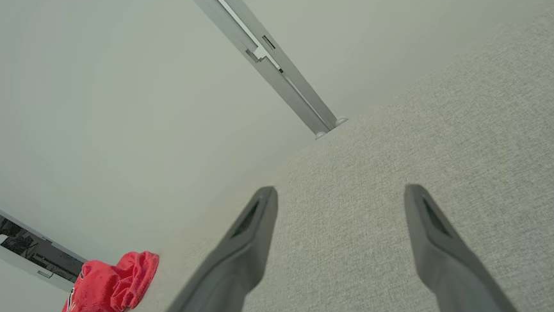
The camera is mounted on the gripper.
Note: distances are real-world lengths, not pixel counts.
The point at (452, 79) and the point at (415, 128) sit about eighty-two millimetres from each other.
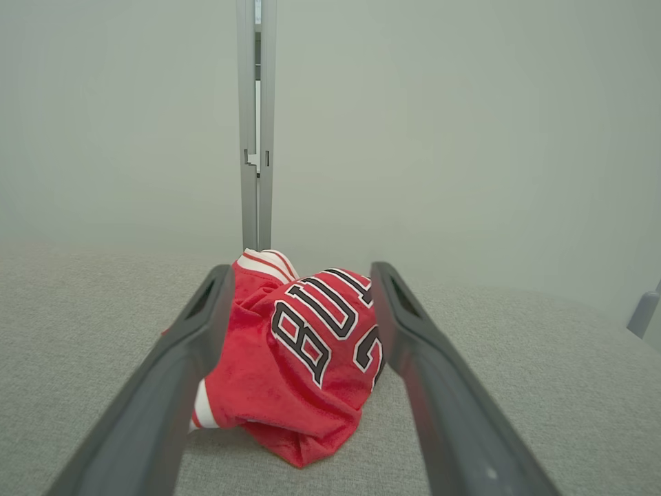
The point at (288, 166) and the point at (186, 116) sit about two hundred sixty-four millimetres from each other.
